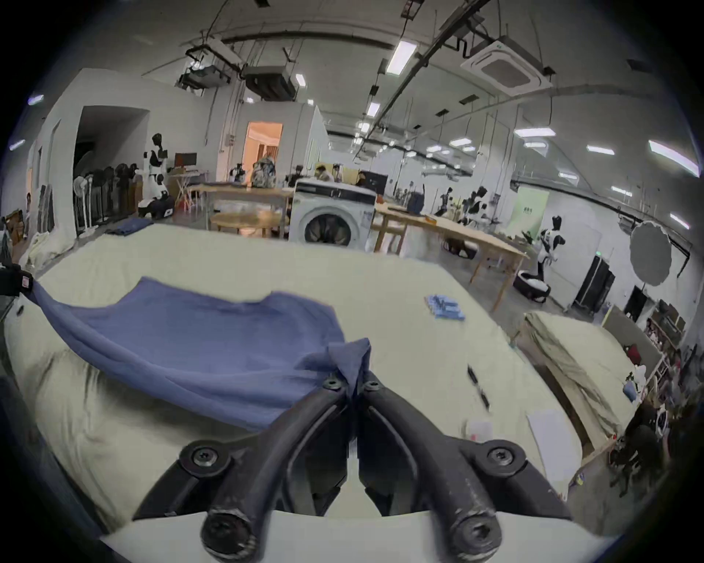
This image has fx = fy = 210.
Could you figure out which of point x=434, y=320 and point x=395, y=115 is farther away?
point x=395, y=115
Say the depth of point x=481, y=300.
2.33 meters
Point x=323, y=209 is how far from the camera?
1.42 meters
